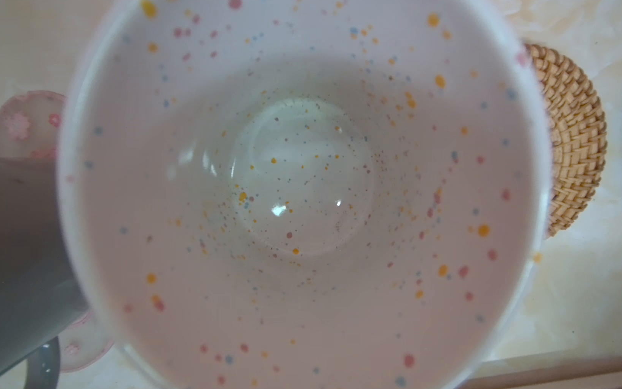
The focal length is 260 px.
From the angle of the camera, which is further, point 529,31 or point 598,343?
point 598,343

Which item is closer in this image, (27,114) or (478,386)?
(27,114)

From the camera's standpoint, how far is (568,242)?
157mm

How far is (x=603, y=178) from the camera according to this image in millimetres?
154

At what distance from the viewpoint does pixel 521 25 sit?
0.142 meters

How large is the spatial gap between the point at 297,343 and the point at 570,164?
6.95 inches

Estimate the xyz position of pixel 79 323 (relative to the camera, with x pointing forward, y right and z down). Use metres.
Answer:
(0.153, -0.141, 0.074)

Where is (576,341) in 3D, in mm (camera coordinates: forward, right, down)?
(165, 167, 86)

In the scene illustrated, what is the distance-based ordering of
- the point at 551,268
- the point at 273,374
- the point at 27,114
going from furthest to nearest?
the point at 551,268
the point at 27,114
the point at 273,374

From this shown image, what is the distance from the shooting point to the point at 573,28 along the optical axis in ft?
0.469

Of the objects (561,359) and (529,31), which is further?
(561,359)

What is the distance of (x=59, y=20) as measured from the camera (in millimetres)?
134

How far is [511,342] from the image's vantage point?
0.164m

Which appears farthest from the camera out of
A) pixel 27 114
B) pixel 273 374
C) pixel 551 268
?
pixel 551 268

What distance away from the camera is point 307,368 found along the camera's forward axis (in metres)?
0.062

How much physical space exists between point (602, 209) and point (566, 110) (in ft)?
0.206

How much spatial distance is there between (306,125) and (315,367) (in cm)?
9.5

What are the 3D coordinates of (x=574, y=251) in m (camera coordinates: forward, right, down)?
(0.158, 0.160, 0.032)

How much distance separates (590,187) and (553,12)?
0.093 m

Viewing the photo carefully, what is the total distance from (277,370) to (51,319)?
97 millimetres

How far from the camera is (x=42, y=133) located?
13.9 cm

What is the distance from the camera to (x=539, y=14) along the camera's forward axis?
14.2 cm

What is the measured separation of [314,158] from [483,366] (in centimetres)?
16.5
